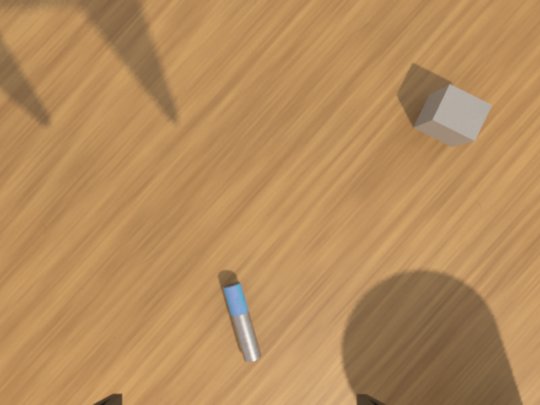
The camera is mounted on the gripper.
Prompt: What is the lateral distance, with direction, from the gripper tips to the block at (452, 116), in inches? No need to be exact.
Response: 5 inches to the right

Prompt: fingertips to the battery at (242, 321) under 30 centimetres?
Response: yep

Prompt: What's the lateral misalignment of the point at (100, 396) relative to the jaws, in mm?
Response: 80 millimetres to the left

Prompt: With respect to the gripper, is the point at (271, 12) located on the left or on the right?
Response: right

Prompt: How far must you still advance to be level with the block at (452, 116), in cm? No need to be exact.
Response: 11 centimetres

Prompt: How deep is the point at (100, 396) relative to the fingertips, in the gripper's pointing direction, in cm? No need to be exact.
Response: 13 centimetres

